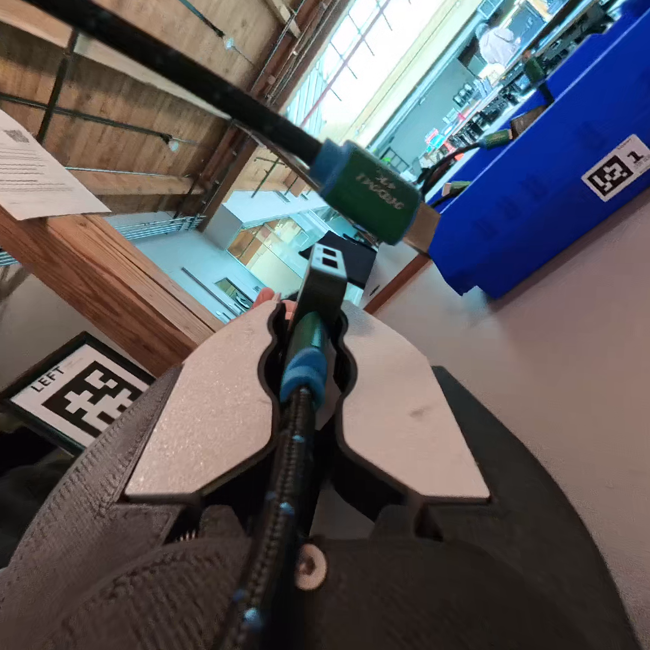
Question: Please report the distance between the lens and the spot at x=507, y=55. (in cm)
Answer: 461.1 cm.

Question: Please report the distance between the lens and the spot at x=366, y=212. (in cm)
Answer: 10.0 cm.

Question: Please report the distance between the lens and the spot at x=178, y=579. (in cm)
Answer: 4.7 cm.

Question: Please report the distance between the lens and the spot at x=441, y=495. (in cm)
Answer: 6.5 cm.

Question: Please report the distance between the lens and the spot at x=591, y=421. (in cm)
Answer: 17.7 cm.

